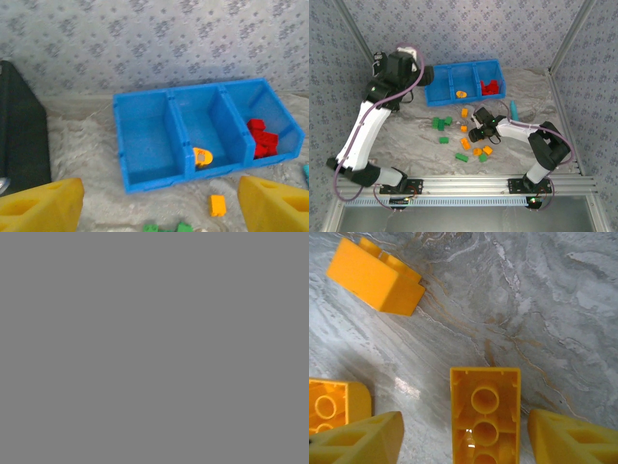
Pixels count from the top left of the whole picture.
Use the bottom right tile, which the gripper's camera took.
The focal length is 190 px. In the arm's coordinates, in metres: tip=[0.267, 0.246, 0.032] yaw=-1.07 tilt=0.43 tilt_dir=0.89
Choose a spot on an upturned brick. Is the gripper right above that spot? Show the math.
Upturned brick: pixel (485, 391)
Where the gripper would land: (466, 419)
Offset right in the picture ≈ 0.009 m
Offset up in the picture ≈ 0.013 m
Picture right, in the arm's axes = (cos(yaw), sin(yaw)) = (cos(-1.07), sin(-1.07)) = (0.480, -0.877)
Picture up, in the arm's axes = (-sin(yaw), cos(yaw)) = (0.877, 0.480)
Move = offset right * picture right + offset up * picture up = 0.009 * (0.480, -0.877) + 0.013 * (0.877, 0.480) = (0.016, -0.002) m
Goal = tip + move = (0.267, 0.246) + (0.016, -0.002) = (0.283, 0.244) m
Length of the move = sqrt(0.016^2 + (-0.002)^2) = 0.016 m
Lined up (within 0.02 m)? 0.016 < 0.02, so yes
